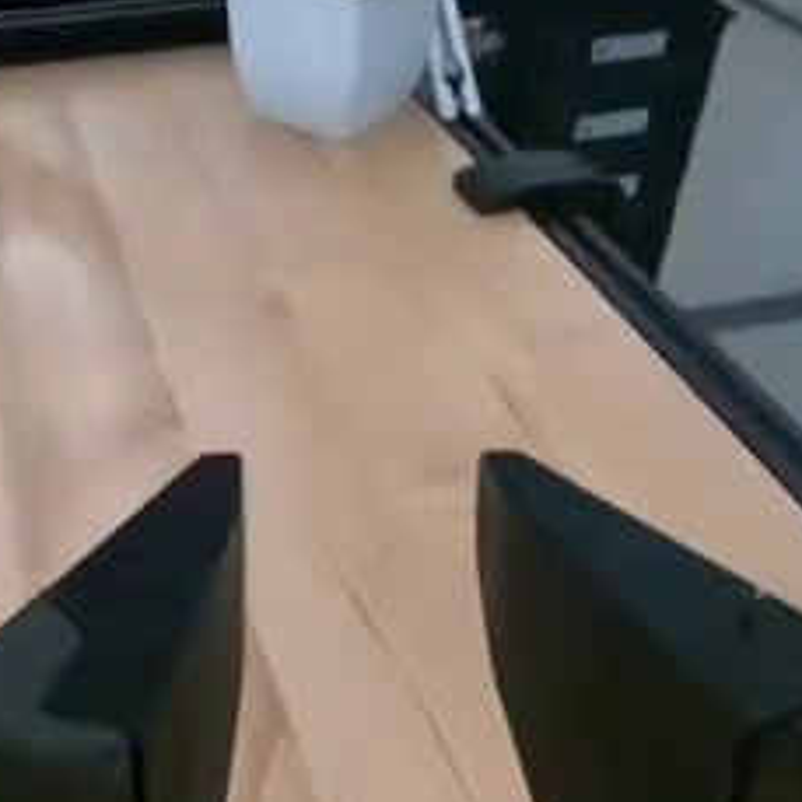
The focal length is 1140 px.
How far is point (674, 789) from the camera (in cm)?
6.6
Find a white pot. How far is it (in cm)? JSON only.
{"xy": [334, 36], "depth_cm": 43.6}
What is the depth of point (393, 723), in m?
0.241
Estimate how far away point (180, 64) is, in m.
0.534
